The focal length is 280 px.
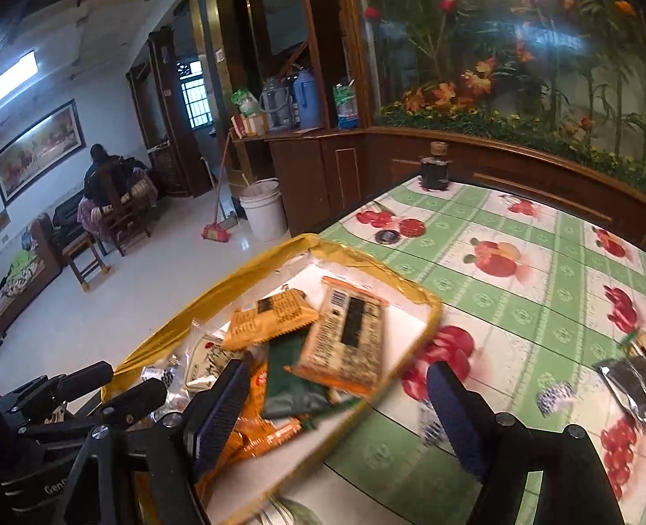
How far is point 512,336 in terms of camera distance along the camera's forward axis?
21.3cm

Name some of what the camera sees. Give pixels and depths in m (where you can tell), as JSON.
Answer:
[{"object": "small dark corked jar", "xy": [435, 173], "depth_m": 0.486}, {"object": "black foil packet", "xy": [631, 385]}, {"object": "small blue-and-white sachet", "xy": [555, 396], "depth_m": 0.140}]

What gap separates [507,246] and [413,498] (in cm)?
33.6

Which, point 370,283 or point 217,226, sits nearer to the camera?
point 370,283

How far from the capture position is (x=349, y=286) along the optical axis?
0.854ft

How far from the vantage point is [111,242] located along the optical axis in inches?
98.34

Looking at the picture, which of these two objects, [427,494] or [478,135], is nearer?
[427,494]

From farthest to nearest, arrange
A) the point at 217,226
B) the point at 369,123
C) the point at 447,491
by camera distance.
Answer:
the point at 217,226
the point at 369,123
the point at 447,491

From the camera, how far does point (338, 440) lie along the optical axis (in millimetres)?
169

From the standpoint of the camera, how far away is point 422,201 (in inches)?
18.22

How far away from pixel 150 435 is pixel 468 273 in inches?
12.95

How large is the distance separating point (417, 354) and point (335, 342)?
71 mm

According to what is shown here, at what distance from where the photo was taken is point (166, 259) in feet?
6.908

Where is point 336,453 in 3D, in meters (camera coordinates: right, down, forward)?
(0.008, 0.136, 0.166)

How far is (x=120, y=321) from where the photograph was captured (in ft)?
5.075

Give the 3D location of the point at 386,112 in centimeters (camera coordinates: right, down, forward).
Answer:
(30.4, -75.8, 122.4)

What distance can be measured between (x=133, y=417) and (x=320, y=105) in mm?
1588

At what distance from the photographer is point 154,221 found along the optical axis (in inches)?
119.55
